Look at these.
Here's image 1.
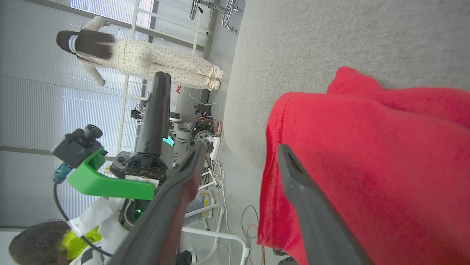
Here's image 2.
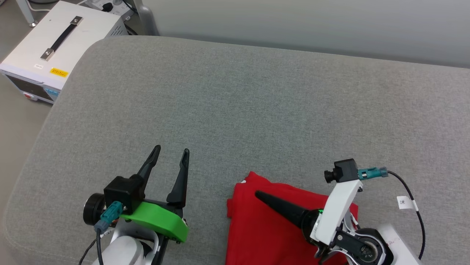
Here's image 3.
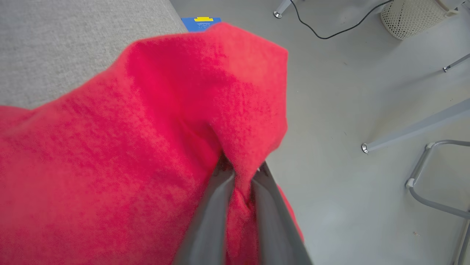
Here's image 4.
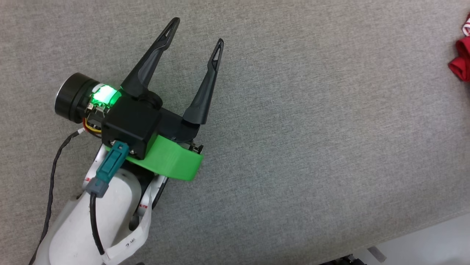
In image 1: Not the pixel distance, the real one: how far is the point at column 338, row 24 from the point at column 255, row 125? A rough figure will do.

It comes to 176 millimetres.

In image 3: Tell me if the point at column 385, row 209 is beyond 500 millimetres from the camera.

yes

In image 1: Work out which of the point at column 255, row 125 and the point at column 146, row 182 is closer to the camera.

The point at column 146, row 182.

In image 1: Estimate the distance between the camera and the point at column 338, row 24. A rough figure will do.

The point at column 338, row 24 sits about 158 millimetres away.

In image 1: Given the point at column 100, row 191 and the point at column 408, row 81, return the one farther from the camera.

The more distant is the point at column 100, row 191.

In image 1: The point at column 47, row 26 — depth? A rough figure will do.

Roughly 1906 millimetres from the viewpoint.

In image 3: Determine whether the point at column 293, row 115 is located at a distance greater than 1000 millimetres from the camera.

no

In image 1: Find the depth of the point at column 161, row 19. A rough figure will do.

Close to 2268 millimetres.

